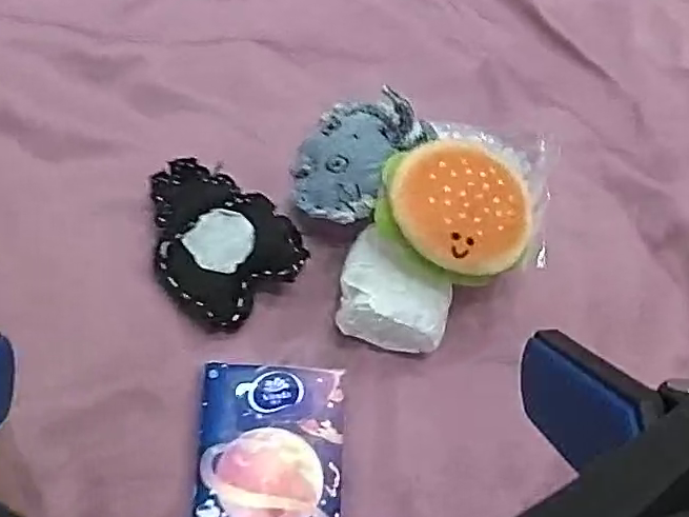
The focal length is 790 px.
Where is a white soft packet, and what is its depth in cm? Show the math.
Pixel: (396, 303)
Opposite edges: (340, 272), (448, 313)
Apparent span = √((448 - 340)² + (313 - 272)²) = 116 px
Real span ≈ 4.4 cm
Distance from the camera = focal length · real span / apparent span = 790 · 4.4 / 116 = 30.0 cm
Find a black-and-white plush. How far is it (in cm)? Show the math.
Pixel: (222, 254)
Opposite edges: (151, 178), (257, 284)
Apparent span = √((257 - 151)² + (284 - 178)²) = 150 px
Real span ≈ 6.0 cm
Distance from the camera = focal length · real span / apparent span = 790 · 6.0 / 150 = 31.6 cm
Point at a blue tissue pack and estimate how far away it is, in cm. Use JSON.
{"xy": [271, 456], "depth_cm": 25.7}
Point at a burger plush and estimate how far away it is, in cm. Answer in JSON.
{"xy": [456, 212], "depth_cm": 27.6}
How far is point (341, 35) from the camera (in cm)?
39.8
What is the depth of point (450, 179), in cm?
28.0
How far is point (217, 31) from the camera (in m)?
0.383
